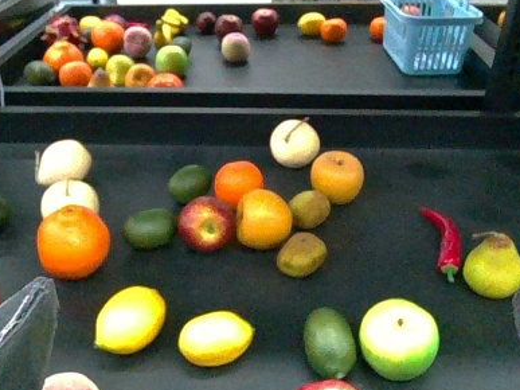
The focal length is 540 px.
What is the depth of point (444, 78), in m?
1.488
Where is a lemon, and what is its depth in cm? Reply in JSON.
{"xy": [132, 318], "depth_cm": 60.0}
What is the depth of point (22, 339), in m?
0.085
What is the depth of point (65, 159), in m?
0.893
